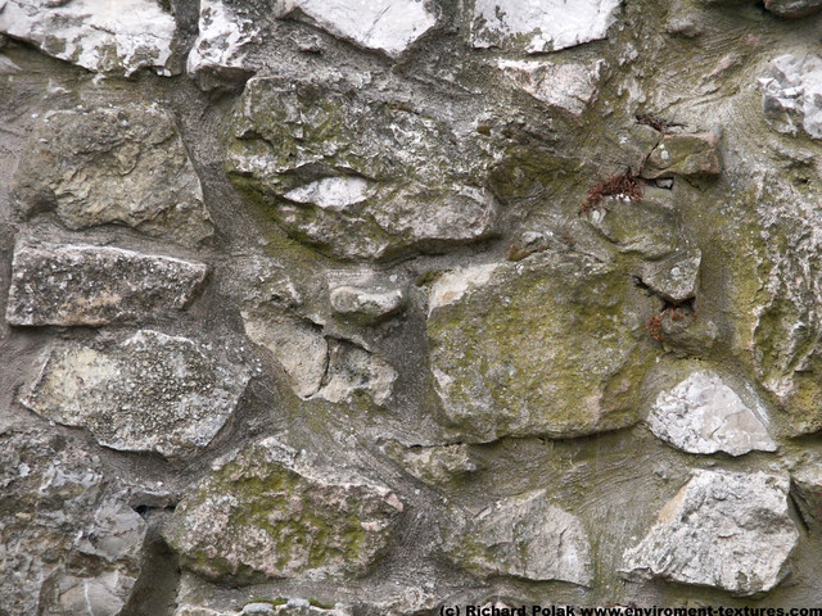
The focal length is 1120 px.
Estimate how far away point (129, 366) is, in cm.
140.8
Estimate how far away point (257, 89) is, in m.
1.39
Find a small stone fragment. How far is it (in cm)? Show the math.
Location: (281, 520)
Edge pixels: (171, 522), (397, 517)
Apparent size = √((397 - 171)² + (522 - 517)²) = 226 px
Actual size ≈ 28.7 cm
Depth = focal length × actual size / apparent size = 1120 × 28.7 / 226 = 142.2 cm
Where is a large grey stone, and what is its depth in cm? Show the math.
Location: (357, 172)
Edge pixels: (231, 128), (493, 218)
Apparent size = √((493 - 231)² + (218 - 128)²) = 277 px
Actual size ≈ 34.7 cm
Depth = focal length × actual size / apparent size = 1120 × 34.7 / 277 = 140.3 cm
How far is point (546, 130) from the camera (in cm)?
139.6
